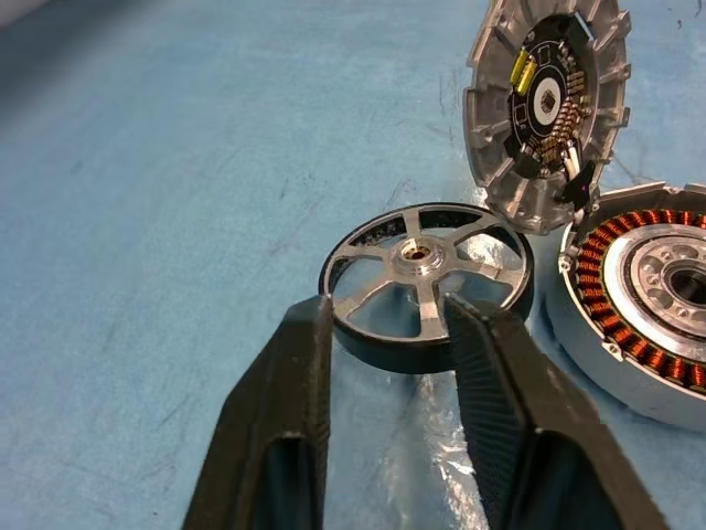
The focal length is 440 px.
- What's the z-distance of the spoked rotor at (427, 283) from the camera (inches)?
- approximately 5.7 inches
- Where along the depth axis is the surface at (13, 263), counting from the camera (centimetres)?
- approximately 23.5 centimetres
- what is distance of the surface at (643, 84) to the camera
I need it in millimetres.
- approximately 261 millimetres
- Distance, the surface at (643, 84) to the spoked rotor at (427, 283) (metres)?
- approximately 0.224 metres
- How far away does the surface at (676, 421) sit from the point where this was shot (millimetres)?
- approximately 142 millimetres
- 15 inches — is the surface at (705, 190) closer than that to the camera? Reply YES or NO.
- YES
